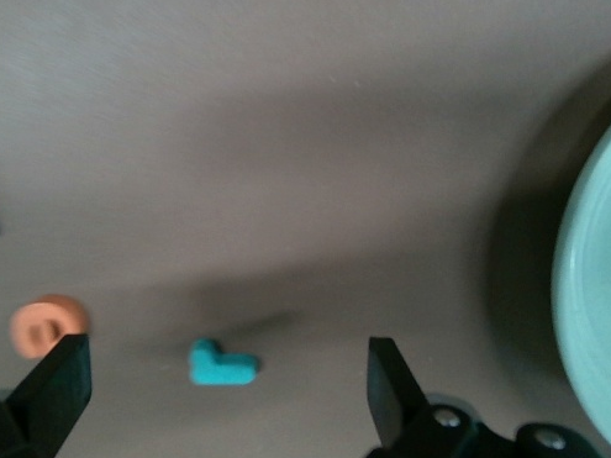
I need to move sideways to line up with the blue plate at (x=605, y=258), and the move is 0.139 metres right.
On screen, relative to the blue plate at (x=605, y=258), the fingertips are lower.
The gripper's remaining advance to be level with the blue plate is 0.016 metres.
